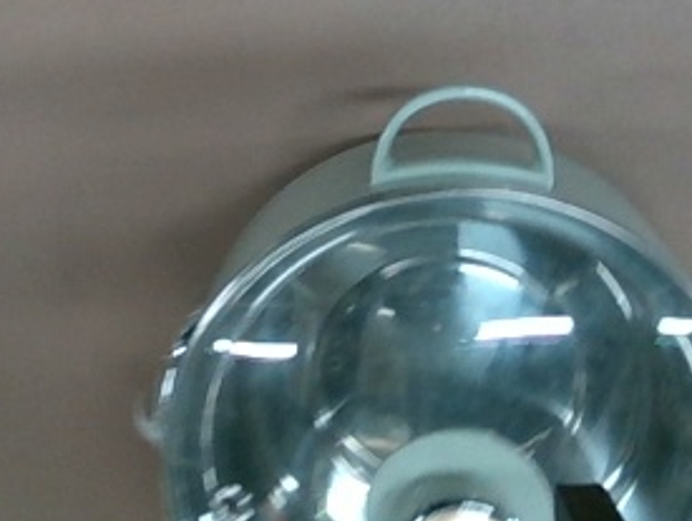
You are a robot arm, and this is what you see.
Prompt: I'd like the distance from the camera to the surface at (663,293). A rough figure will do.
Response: 386 mm

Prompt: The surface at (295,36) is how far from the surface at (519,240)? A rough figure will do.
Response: 152 mm

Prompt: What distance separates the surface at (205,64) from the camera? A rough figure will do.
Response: 495 mm

